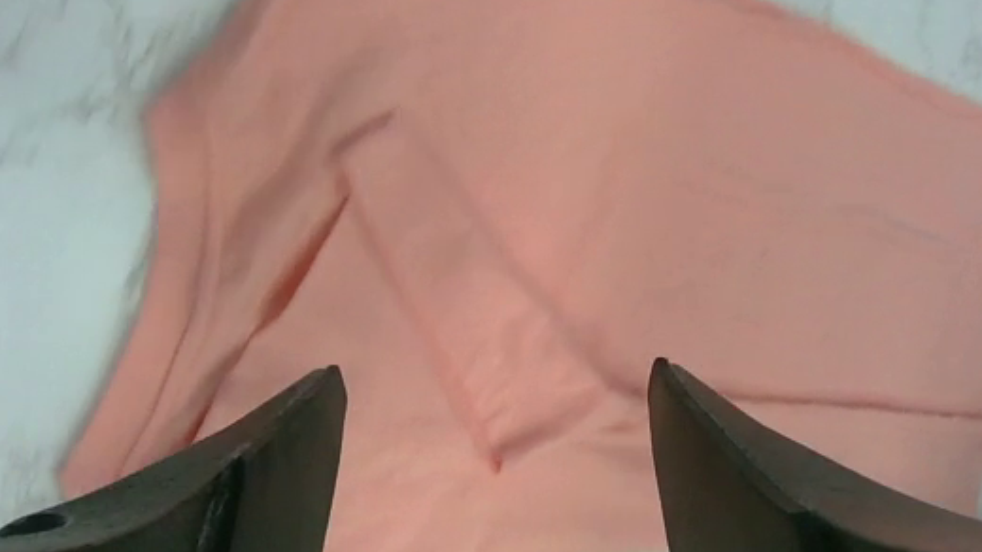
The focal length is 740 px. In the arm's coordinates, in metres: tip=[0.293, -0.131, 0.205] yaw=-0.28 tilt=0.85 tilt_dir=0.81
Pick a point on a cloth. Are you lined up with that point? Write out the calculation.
Cloth: pixel (501, 152)
Going straight down, the gripper lands at: (285, 278)
Gap right in the picture ≈ 0.104 m
Gap up in the picture ≈ 0.055 m
Picture right, in the arm's axes = (cos(yaw), sin(yaw)) = (cos(-0.28), sin(-0.28)) = (0.961, -0.276)
Picture up, in the arm's axes = (-sin(yaw), cos(yaw)) = (0.276, 0.961)
Move = gap right · picture right + gap up · picture up = 0.104 · (0.961, -0.276) + 0.055 · (0.276, 0.961) = (0.115, 0.024) m
Target = tip + move = (0.293, -0.131) + (0.115, 0.024) = (0.408, -0.107) m
Distance to move = √(0.115² + 0.024²) = 0.117 m
Lined up (within 0.02 m)? 0.117 ≥ 0.02, so no
